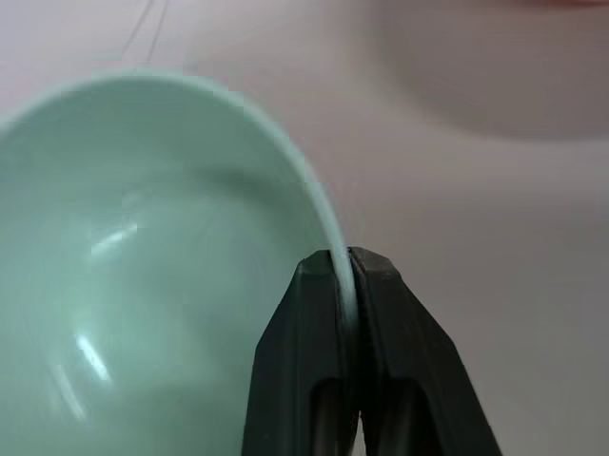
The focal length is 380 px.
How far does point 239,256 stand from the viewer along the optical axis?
4.79 inches

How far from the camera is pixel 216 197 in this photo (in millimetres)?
123

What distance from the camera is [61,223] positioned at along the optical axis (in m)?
0.127

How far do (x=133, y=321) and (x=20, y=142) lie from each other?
66mm

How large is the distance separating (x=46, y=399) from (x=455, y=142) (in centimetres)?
16.4

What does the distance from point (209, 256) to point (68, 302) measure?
0.055 metres

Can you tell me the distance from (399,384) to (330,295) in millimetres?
19

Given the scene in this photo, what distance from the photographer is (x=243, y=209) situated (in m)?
0.121

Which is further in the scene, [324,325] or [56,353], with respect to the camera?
[56,353]

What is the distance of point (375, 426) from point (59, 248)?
0.121m

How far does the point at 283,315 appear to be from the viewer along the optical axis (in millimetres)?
68

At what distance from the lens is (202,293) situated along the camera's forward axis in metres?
0.125

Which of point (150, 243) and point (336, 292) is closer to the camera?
point (336, 292)

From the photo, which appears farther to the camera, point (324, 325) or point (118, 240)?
point (118, 240)

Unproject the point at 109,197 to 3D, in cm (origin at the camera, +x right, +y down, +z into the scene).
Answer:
(-6.6, -1.1, 12.7)

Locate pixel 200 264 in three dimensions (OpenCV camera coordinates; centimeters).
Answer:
(-3.5, 1.2, 12.6)

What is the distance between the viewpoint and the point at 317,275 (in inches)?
2.89

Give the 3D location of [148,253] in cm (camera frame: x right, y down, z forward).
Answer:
(-5.4, 0.8, 13.0)

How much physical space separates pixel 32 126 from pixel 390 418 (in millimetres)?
119

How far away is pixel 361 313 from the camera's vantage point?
7.2 centimetres

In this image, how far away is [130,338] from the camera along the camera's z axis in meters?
0.129
